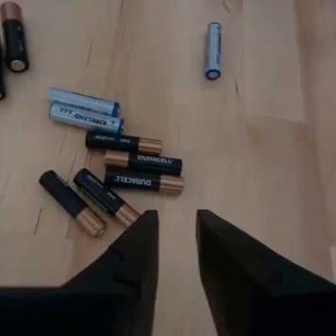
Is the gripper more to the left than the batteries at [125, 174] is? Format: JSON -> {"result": false}
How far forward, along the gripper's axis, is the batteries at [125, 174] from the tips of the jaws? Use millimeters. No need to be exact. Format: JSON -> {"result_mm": 56}
